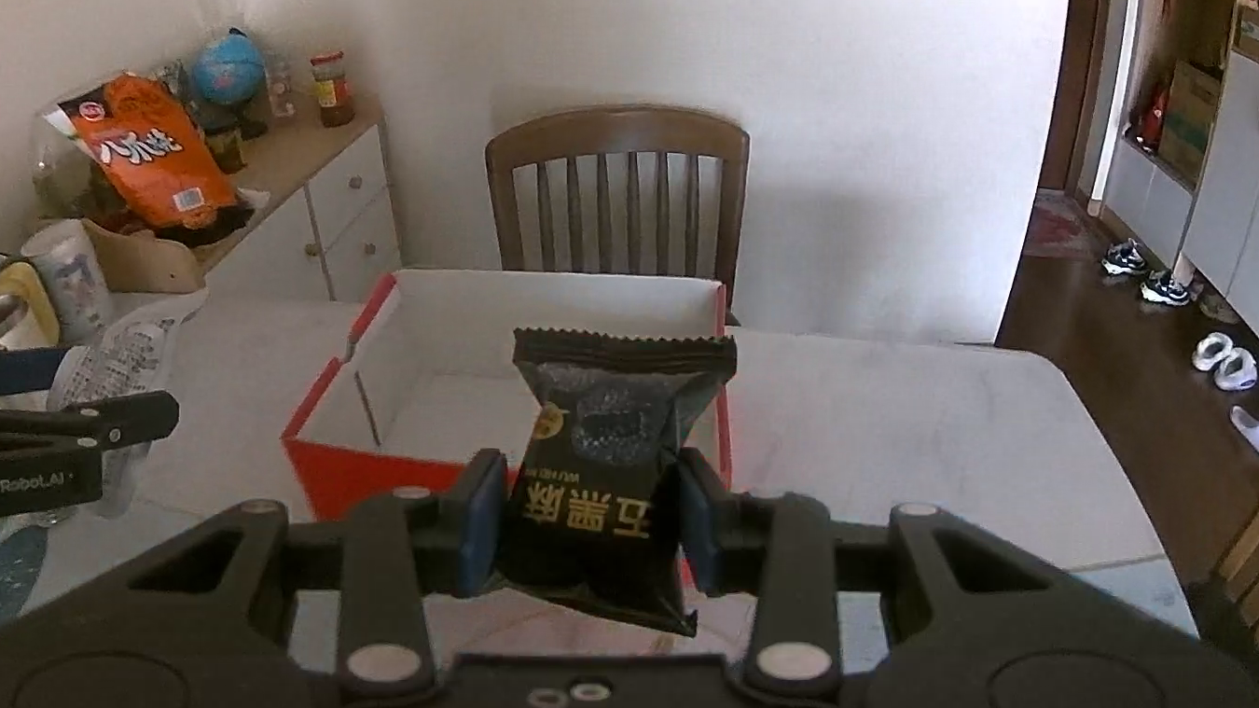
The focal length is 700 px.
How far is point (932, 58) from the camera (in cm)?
105.9
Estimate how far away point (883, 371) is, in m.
0.596
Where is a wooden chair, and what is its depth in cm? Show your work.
Position in the image: (616, 196)
Edges: (487, 180), (742, 212)
Size in pixels = √((742 − 487)² + (212 − 180)²) = 257 px
Actual size ≈ 44.4 cm
Distance from the camera = focal length × actual size / size in pixels = 700 × 44.4 / 257 = 120.9 cm
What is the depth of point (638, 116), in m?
1.145
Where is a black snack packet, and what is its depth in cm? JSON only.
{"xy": [607, 476], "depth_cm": 13.3}
